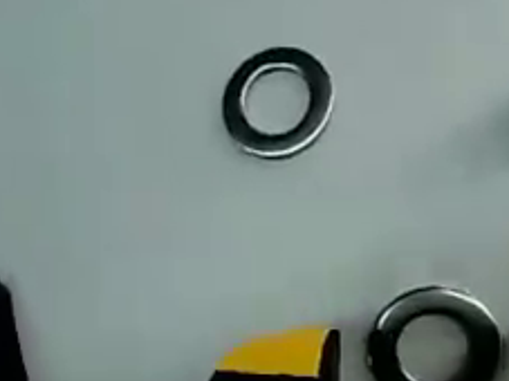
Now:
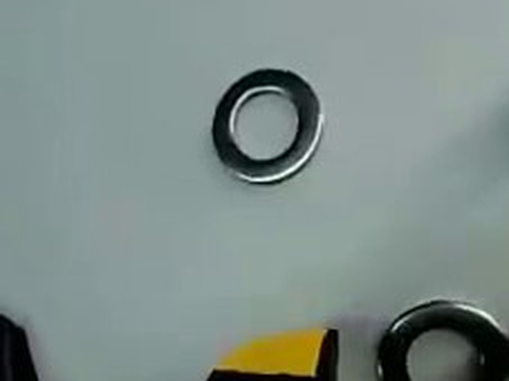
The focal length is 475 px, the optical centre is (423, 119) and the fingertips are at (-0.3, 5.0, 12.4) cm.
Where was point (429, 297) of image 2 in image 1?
[422, 282]
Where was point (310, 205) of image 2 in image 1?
[316, 184]
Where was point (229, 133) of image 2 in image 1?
[240, 107]
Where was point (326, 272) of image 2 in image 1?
[327, 254]
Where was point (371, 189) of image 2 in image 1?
[374, 172]
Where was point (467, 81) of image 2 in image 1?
[476, 77]
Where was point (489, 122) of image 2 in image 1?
[495, 117]
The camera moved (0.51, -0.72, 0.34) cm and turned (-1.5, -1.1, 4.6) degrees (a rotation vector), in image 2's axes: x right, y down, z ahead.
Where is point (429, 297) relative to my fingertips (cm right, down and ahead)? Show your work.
Match in image 1: (422, 282)
Lens distortion: small
Without the rotation = (422, 282) rotated by (1.5, 1.1, -4.6) degrees = (444, 267)
Parallax in y = 267 − 297 = -30 px
Pixels from centre = 267 − 119 = 148 px
Depth = (focal length × move down − pixels from centre × move ahead) / parallax = (475 × (-0.72) − 148 × 0.34) / (-30) = (-342 − 50.32) / (-30) = -392.32 / (-30) = 13.1 cm
Right of the camera ≈ 0.2 cm
Down from the camera ≈ 5.2 cm
From the fingertips = (right, down, depth) − fingertips = (0.2, 5.2, 13.1) − (-0.3, 5.0, 12.4) = (0.5, 0.2, 0.7) cm
Would the fingertips close on that exact spot? maybe
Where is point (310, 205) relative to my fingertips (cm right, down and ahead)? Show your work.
Match in image 1: (316, 184)
Lens distortion: small
Without the rotation = (316, 184) rotated by (1.5, 1.1, -4.6) degrees = (331, 179)
Parallax in y = 179 − 205 = -26 px
Pixels from centre = 179 − 119 = 60 px
Depth = (focal length × move down − pixels from centre × move ahead) / parallax = (475 × (-0.72) − 60 × 0.34) / (-26) = (-342 − 20.4) / (-26) = -362.4 / (-26) = 13.9 cm
Right of the camera = (x − centre x) × depth / focal length = (310 − 423) × 13.9 / 475 = -3.3 cm
Down from the camera = (y − centre y) × depth / focal length = (205 − 119) × 13.9 / 475 = 2.5 cm
From the fingertips = (right, down, depth) − fingertips = (-3.3, 2.5, 13.9) − (-0.3, 5.0, 12.4) = (-3.0, -2.5, 1.5) cm
Would the fingertips close on that exact spot? no
